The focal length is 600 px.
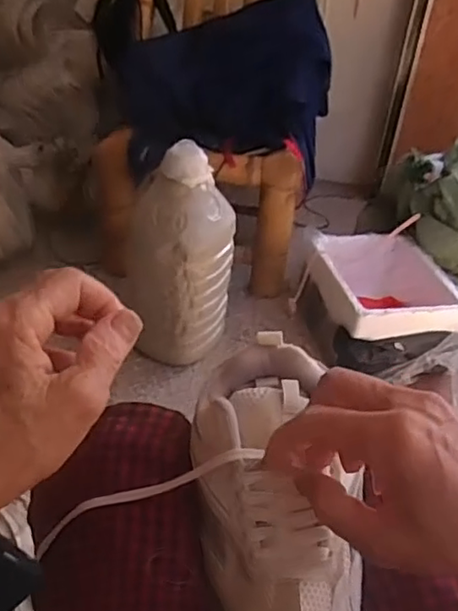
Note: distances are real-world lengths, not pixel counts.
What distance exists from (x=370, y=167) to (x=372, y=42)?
0.323m

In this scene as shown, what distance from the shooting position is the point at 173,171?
3.817ft

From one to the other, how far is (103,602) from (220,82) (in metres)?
1.304

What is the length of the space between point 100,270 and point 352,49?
3.241ft

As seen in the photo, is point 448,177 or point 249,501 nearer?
point 249,501

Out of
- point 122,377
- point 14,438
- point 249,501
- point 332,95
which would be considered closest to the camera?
point 14,438

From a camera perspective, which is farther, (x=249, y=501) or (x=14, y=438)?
(x=249, y=501)

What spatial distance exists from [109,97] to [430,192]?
2.642 ft

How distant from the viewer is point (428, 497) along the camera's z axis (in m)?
0.252

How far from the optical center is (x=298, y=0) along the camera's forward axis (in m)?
1.512

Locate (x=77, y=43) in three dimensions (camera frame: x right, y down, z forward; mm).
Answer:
(-366, -581, 1641)

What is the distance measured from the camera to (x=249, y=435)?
35.8 cm

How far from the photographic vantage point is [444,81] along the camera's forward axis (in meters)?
1.936

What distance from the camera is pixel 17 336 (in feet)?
0.906

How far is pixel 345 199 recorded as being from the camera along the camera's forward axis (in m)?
2.144

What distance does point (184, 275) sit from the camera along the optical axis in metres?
1.179

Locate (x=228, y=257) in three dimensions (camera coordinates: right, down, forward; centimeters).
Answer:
(-0.4, -7.6, 126.5)

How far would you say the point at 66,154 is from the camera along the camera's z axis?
1.793 metres

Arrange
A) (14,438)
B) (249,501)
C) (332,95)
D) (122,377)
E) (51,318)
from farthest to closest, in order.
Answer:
(332,95) > (122,377) > (249,501) > (51,318) > (14,438)

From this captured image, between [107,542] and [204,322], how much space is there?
905 mm

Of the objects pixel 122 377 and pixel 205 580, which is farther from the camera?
pixel 122 377

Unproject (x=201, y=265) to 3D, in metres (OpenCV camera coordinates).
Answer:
(-0.054, -0.057, 1.187)

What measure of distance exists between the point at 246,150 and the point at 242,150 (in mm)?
10
